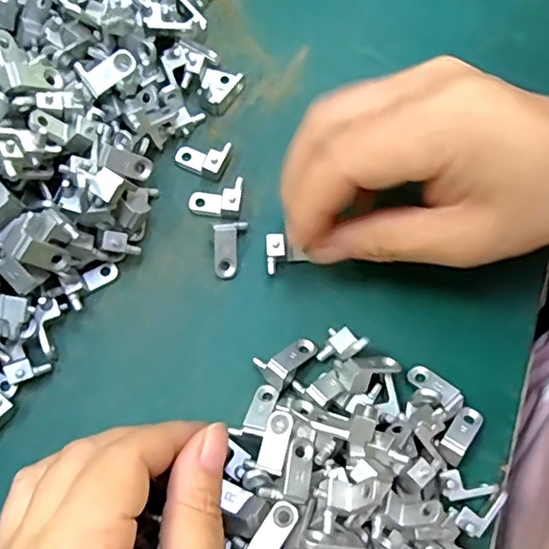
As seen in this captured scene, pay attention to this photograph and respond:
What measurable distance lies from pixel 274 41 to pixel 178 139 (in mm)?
70

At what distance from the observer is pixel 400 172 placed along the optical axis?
188mm

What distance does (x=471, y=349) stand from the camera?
24.8cm

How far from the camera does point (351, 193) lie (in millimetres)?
198

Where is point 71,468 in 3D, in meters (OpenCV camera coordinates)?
(-0.065, 0.062, 0.182)

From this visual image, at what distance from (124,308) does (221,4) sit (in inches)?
6.28

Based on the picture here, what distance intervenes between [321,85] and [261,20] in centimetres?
4.8

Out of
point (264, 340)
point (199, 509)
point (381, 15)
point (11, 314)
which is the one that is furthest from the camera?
point (381, 15)

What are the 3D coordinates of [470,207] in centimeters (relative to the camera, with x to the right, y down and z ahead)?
(6.6, -2.3, 19.7)

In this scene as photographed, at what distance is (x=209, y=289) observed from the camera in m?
0.248

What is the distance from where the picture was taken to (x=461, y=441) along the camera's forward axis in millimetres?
225

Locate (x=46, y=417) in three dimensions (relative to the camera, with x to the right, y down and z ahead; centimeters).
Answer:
(-9.3, 5.8, 23.0)

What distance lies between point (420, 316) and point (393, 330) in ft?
0.045

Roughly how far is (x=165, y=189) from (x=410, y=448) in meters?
0.153

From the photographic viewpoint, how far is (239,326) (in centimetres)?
24.4

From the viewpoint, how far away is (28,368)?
8.90 inches

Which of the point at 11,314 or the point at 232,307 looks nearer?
the point at 11,314

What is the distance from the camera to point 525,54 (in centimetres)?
28.7

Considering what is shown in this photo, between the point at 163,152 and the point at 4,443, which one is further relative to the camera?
the point at 163,152

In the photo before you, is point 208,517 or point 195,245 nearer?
point 208,517

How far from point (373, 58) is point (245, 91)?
65 millimetres

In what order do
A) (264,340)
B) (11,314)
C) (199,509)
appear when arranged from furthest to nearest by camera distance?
(264,340), (11,314), (199,509)

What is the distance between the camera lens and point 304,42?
28.5 cm
